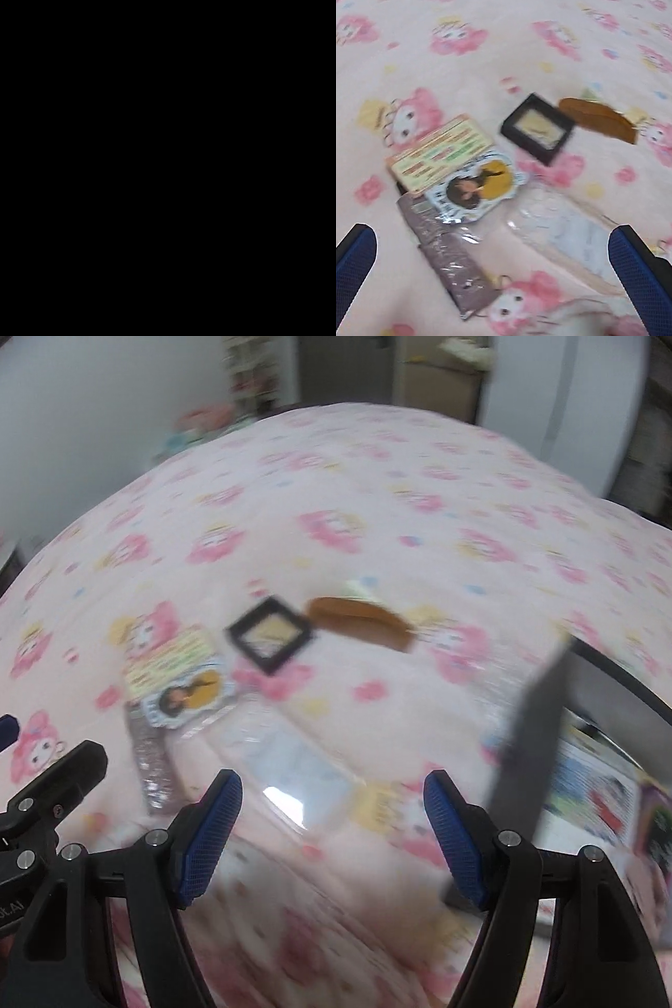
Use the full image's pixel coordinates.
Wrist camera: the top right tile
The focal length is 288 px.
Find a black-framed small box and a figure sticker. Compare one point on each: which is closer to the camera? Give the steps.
Black-framed small box: at (537, 127), depth ~ 34.6 cm
Figure sticker: at (478, 186), depth ~ 29.0 cm
Comparison: 29.0 < 34.6
Closer to the camera: figure sticker
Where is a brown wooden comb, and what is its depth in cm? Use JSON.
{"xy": [599, 120], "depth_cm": 37.7}
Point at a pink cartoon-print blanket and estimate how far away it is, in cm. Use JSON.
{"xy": [399, 29], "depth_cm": 40.8}
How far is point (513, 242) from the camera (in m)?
0.263
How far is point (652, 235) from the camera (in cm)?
28.2
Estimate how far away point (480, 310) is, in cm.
22.1
